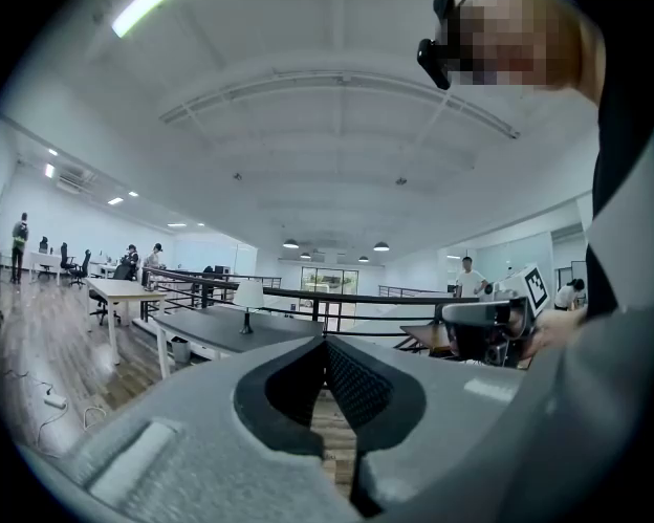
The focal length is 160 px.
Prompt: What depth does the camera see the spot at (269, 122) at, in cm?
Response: 212.9 centimetres

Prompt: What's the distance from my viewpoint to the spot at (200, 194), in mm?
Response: 2897 millimetres

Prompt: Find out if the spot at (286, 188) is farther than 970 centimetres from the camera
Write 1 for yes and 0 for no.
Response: 0

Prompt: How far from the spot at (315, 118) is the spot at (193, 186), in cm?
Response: 286.6 centimetres

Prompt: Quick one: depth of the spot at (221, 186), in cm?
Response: 347.3 centimetres

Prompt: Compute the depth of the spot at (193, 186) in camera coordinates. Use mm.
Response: 2616 millimetres

